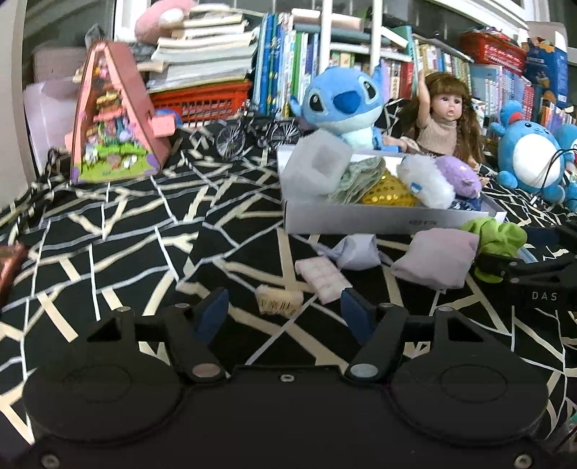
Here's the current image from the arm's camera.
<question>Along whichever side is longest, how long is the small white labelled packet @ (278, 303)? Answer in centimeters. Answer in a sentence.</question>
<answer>The object referred to as the small white labelled packet @ (278, 303) is roughly 3.2 centimeters long.</answer>
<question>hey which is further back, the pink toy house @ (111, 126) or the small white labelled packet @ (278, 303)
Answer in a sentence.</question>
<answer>Of the pink toy house @ (111, 126) and the small white labelled packet @ (278, 303), the one farther from the camera is the pink toy house.</answer>
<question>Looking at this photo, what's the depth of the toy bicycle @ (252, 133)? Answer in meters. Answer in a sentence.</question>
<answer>The toy bicycle @ (252, 133) has a depth from the camera of 0.490 meters.</answer>
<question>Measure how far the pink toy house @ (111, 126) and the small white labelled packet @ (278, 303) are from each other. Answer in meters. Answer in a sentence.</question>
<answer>As the crow flies, the pink toy house @ (111, 126) to the small white labelled packet @ (278, 303) is 0.402 meters.</answer>
